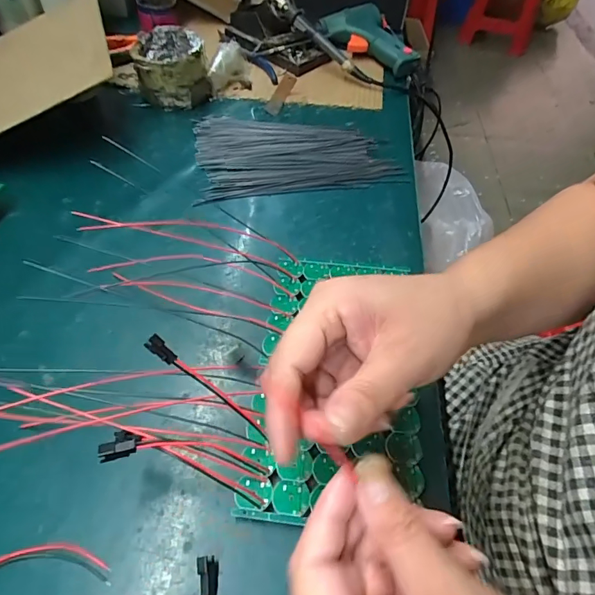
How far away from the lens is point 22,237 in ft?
1.321

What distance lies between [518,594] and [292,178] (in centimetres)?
38.0

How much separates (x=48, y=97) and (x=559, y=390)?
1.709 feet

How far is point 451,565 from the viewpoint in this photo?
163 millimetres

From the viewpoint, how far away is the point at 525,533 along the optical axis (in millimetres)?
297

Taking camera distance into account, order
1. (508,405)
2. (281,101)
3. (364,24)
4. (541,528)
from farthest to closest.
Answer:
(364,24)
(281,101)
(508,405)
(541,528)

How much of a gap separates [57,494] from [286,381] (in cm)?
17.3

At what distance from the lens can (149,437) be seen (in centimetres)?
24.4

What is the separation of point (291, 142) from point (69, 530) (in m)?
0.400

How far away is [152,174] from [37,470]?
0.982ft

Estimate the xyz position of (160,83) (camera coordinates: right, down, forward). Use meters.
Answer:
(-0.163, -0.255, 0.514)

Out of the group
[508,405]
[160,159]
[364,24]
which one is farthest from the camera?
[364,24]

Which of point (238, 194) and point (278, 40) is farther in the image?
point (278, 40)

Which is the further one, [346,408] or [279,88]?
[279,88]

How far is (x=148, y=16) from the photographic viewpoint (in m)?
0.639

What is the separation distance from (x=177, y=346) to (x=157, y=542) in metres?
0.128

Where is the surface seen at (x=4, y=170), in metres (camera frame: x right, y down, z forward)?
(-0.309, -0.134, 0.455)

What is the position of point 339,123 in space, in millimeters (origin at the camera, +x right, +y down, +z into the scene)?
(50, -207, 516)

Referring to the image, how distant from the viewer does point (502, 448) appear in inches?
13.80

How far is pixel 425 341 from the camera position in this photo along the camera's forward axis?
7.92 inches

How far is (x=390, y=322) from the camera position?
0.208 metres

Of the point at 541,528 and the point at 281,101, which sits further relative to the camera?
the point at 281,101

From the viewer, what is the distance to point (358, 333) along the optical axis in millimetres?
213
